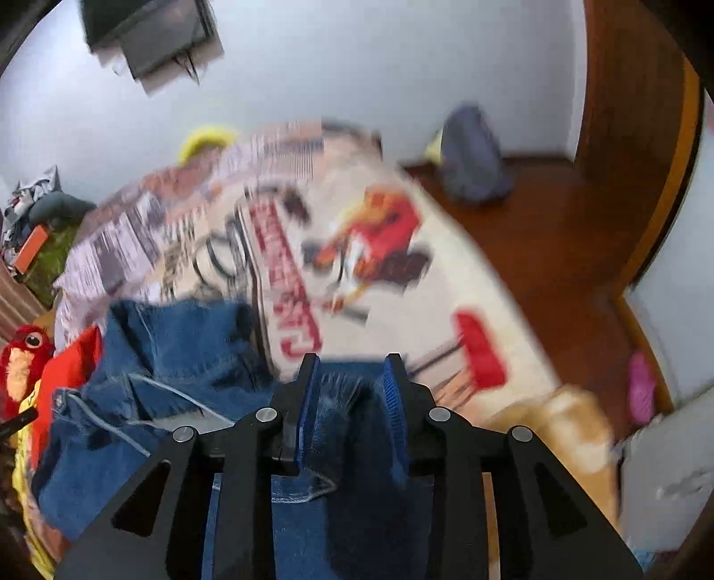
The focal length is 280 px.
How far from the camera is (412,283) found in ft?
0.982

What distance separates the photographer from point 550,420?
0.161 meters

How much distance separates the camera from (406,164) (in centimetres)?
130.2

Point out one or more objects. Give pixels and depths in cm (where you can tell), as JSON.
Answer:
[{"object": "grey backpack", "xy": [472, 156], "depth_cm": 99.5}, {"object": "jeans", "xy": [178, 357], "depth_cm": 20.3}, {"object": "TV", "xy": [147, 35]}, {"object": "wooden floor", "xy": [557, 232], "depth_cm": 92.1}]

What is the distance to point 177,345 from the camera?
212 mm

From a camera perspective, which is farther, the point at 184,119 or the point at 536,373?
the point at 184,119

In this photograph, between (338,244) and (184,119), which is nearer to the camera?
(338,244)

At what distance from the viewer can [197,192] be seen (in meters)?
0.484

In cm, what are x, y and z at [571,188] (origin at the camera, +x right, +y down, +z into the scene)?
(125.1, -60.0, 107.7)

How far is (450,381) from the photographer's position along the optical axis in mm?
210

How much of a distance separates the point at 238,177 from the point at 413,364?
43.8 centimetres

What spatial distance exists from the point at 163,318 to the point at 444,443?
274 mm

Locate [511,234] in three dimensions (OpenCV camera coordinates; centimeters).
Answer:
(66.0, -24.7, 95.9)

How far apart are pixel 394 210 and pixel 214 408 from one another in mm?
333

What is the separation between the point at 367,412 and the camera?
0.577 ft

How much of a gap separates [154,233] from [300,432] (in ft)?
1.836

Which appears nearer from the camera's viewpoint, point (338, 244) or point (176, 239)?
point (338, 244)

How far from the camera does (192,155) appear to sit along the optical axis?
3.410 feet
